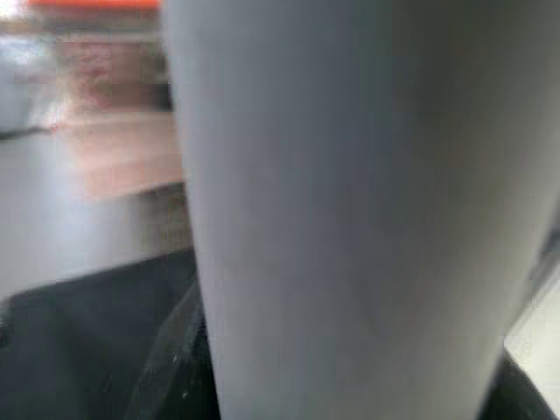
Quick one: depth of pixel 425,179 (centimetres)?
Approximately 4.4cm.
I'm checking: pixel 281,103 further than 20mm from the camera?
yes
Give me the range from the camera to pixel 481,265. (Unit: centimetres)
5.0cm.
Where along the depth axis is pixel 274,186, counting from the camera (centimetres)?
Close to 4.6cm.
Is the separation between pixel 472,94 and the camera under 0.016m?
no
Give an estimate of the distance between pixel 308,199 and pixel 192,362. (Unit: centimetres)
~3.8cm
